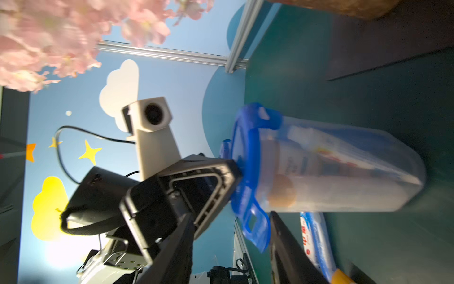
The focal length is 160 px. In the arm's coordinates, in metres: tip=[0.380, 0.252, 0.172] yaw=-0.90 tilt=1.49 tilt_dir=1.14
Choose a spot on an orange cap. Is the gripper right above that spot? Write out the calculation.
Orange cap: at (283, 191)
Going straight down, the gripper lands at: (439, 232)
Offset right in the picture ≈ 0.002 m
Offset up in the picture ≈ 0.020 m
Picture right, in the arm's axes = (cos(yaw), sin(yaw)) = (cos(-0.90), sin(-0.90)) = (0.622, -0.783)
Picture up, in the arm's axes = (-sin(yaw), cos(yaw)) = (0.783, 0.622)
Move = offset right · picture right + offset up · picture up = 0.002 · (0.622, -0.783) + 0.020 · (0.783, 0.622) = (0.017, 0.011) m
Goal = tip + move = (0.380, 0.252) + (0.017, 0.011) = (0.397, 0.263) m
Distance to move = √(0.017² + 0.011²) = 0.02025 m
Lined up (within 0.02 m)? 0.02025 ≥ 0.02, so no
